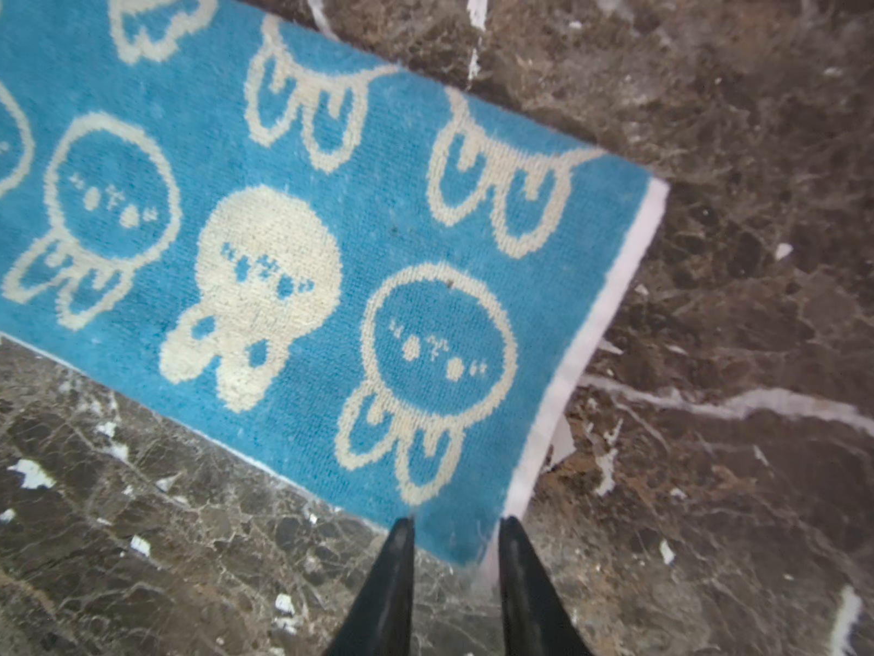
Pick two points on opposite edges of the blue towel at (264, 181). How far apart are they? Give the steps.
Real size ≈ 12.1 cm
Endpoints: (157, 411), (330, 40)
Size in pixels = √((330 - 157)² + (411 - 40)²) = 409 px
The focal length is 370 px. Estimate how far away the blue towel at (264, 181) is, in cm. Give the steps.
Distance from the camera = focal length · real size / size in pixels = 370 · 12.1 / 409 = 10.9 cm
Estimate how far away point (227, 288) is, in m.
0.117
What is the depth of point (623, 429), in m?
0.125
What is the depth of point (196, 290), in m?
0.118
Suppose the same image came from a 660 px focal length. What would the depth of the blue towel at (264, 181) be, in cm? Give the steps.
Distance from the camera = focal length · real size / size in pixels = 660 · 12.1 / 409 = 19.5 cm
